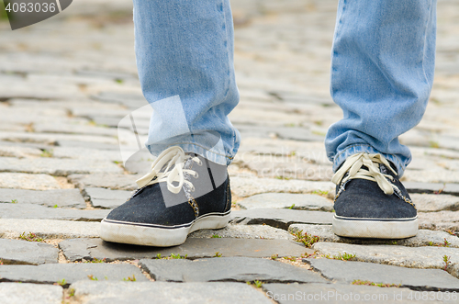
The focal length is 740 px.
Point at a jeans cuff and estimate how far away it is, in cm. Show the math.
Location: (197, 151)
Edge pixels: (148, 146), (233, 158)
Apparent size = √((233 - 148)² + (158 - 146)²) = 86 px
Physical size ≈ 11.8 cm
Distance = focal length × physical size / apparent size = 740 × 11.8 / 86 = 101.5 cm
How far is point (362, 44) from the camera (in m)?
1.051
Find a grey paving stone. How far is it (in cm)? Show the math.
Location: (184, 249)
Edge pixels: (62, 251), (312, 251)
Apparent size = 312 - 62 = 250 px
Physical size ≈ 31.6 cm
Distance = focal length × physical size / apparent size = 740 × 31.6 / 250 = 93.5 cm
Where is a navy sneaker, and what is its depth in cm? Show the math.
Location: (172, 202)
Edge pixels: (102, 238), (227, 174)
Apparent size = √((227 - 102)² + (238 - 174)²) = 140 px
Physical size ≈ 18.5 cm
Distance = focal length × physical size / apparent size = 740 × 18.5 / 140 = 97.8 cm
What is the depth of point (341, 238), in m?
1.012
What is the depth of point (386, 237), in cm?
99.2
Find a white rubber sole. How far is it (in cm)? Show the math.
Location: (159, 230)
Edge pixels: (100, 236), (227, 224)
Apparent size = √((227 - 100)² + (236 - 224)²) = 128 px
Physical size ≈ 15.9 cm
Distance = focal length × physical size / apparent size = 740 × 15.9 / 128 = 91.9 cm
